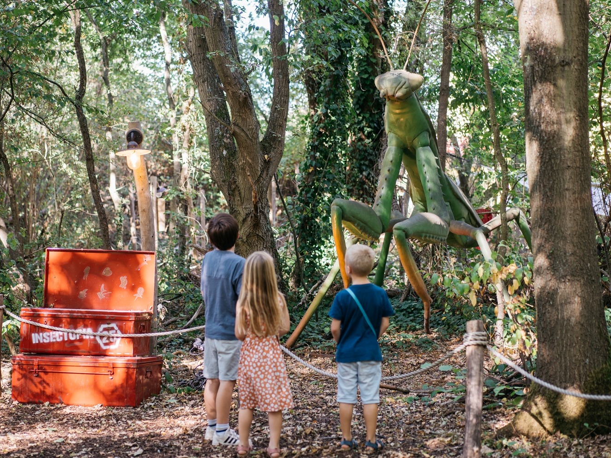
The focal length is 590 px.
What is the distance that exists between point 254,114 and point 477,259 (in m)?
4.01

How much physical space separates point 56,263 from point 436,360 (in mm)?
4726

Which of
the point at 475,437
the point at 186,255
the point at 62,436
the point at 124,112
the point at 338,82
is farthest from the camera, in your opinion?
the point at 124,112

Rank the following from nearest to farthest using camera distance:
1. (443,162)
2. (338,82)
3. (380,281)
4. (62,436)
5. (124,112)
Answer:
(62,436), (380,281), (443,162), (338,82), (124,112)

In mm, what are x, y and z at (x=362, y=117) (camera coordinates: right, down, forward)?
(1079, -2111, 11195)

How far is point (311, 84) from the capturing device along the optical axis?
11575 mm

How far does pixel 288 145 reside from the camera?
24522mm

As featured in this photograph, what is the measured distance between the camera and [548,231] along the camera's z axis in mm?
3989

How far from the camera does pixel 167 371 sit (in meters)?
6.74

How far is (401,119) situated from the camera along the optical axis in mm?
5894

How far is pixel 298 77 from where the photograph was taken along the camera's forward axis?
1058 centimetres

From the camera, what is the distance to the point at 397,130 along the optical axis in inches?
234

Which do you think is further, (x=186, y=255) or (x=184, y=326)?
(x=186, y=255)

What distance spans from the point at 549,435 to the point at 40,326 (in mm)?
4530

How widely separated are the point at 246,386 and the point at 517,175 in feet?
29.1

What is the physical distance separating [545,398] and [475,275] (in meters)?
1.13

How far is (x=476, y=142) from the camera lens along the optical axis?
12266mm

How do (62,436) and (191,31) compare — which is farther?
(191,31)

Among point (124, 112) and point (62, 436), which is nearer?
point (62, 436)

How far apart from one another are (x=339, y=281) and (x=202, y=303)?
2.68 metres

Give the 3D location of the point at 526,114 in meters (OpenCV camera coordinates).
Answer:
(1.54, -0.80, 4.13)

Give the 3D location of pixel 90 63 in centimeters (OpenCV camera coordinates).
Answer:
(-742, -571, 2013)

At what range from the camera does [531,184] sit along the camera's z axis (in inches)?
162
